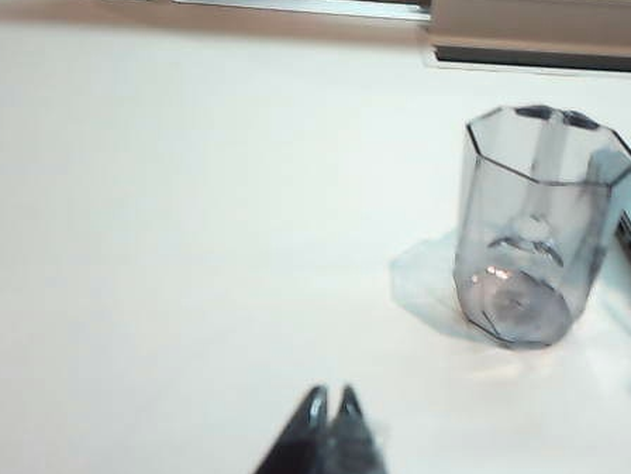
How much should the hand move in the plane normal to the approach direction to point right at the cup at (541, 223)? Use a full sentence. The alignment correction needed for the cup at (541, 223) in the tool frame is 73 millimetres to the right and 87 millimetres down.
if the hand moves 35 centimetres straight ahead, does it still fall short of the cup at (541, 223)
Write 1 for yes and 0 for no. 0
